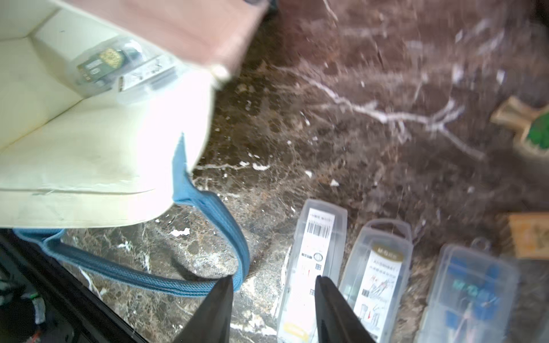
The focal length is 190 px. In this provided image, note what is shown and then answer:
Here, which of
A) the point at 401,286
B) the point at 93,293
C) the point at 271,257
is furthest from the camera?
the point at 93,293

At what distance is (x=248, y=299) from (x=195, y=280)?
7.3 centimetres

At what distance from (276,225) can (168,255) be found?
153 mm

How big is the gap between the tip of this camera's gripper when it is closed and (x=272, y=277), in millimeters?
125

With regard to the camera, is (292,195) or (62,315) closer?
(292,195)

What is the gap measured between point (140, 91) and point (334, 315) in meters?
0.292

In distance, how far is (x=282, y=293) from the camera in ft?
0.665

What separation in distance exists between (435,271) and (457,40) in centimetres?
20.0

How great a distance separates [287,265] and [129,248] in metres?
0.232

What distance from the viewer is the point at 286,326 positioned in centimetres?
17.8

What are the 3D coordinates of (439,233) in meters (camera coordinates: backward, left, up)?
(-0.169, -0.147, -0.048)

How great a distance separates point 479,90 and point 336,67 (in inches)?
5.07

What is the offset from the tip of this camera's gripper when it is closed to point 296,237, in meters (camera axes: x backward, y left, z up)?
(-0.098, -0.024, -0.007)

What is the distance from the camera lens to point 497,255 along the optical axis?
0.507 feet

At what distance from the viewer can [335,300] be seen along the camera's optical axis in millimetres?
75

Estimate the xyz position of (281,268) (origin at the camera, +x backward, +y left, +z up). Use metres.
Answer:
(-0.207, -0.011, -0.093)

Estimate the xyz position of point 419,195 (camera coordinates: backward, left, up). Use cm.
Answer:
(-17.7, -13.6, -1.7)

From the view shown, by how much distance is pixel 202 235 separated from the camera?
241mm

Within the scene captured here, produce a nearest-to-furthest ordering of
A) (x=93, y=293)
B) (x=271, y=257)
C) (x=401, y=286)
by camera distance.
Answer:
(x=401, y=286)
(x=271, y=257)
(x=93, y=293)

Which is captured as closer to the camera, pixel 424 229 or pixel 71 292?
pixel 424 229

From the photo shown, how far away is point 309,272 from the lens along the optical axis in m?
0.176

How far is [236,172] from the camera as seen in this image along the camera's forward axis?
0.238 meters

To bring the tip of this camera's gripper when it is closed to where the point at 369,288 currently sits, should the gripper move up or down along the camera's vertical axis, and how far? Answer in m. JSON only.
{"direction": "down", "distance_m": 0.039}

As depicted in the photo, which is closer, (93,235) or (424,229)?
(424,229)

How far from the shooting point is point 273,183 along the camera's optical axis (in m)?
0.222

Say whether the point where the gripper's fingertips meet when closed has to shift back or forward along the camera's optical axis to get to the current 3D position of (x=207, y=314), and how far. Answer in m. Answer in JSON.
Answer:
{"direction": "back", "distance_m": 0.027}

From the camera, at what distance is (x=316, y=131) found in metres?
0.213
